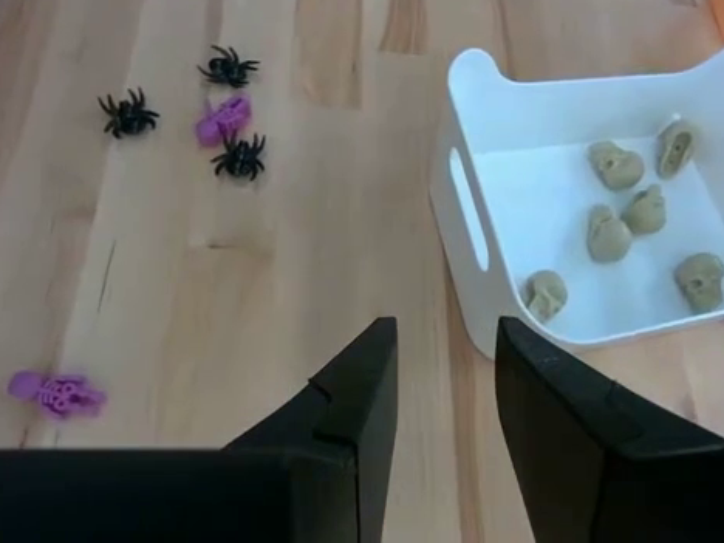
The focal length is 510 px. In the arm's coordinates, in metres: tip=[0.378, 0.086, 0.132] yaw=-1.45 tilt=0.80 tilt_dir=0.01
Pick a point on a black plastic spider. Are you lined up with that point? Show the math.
Black plastic spider: pixel (130, 116)
Where the gripper would land if lowered straight down: (399, 426)
Error right in the picture: about -0.148 m
Error up in the picture: about 0.153 m
Picture right, in the arm's axes = (cos(yaw), sin(yaw)) = (cos(-1.45), sin(-1.45)) = (0.121, -0.993)
Picture up, in the arm's axes = (-sin(yaw), cos(yaw)) = (0.993, 0.121)
Move = error right * picture right + error up * picture up = -0.148 * (0.121, -0.993) + 0.153 * (0.993, 0.121) = (0.134, 0.165) m
Target = tip + move = (0.378, 0.086) + (0.134, 0.165) = (0.512, 0.251) m
Length of the move = sqrt(0.134^2 + 0.165^2) = 0.213 m
Lined up (within 0.02 m)? 0.213 >= 0.02, so no
